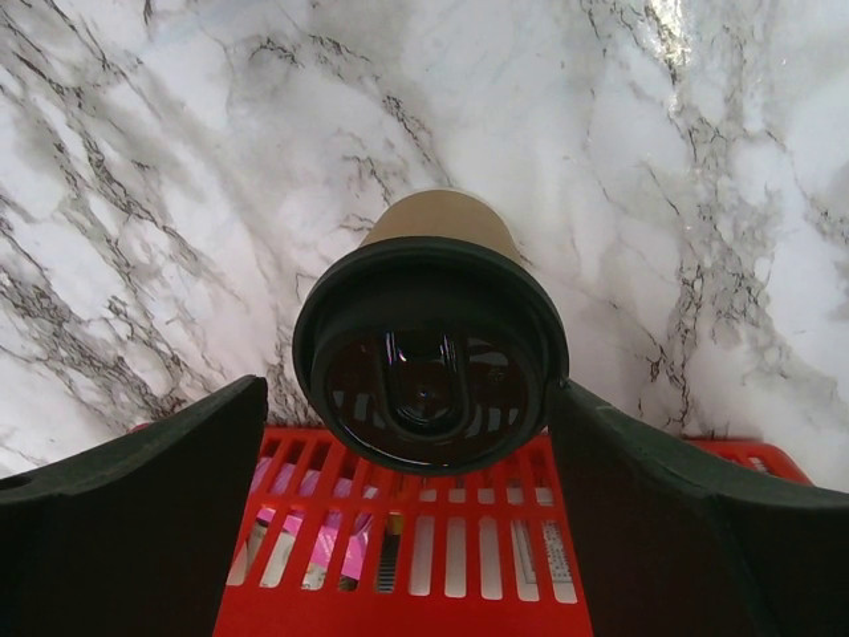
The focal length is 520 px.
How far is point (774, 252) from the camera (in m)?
0.236
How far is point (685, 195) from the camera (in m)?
0.224
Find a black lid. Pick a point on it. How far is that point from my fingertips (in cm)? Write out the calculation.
Where the fingertips would meet: at (405, 390), depth ≈ 14.9 cm
Black lid: at (431, 344), depth ≈ 15.0 cm
Forward = object depth − fingertip depth = 15.0 − 14.9 = 0.1 cm
Right of the fingertips ≈ 0.7 cm
Down from the fingertips ≈ -1.3 cm
Straight-line distance = √(forward² + right² + down²) = √(0.1² + 0.7² + (-1.3)²) = 1.5 cm
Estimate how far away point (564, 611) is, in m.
0.204
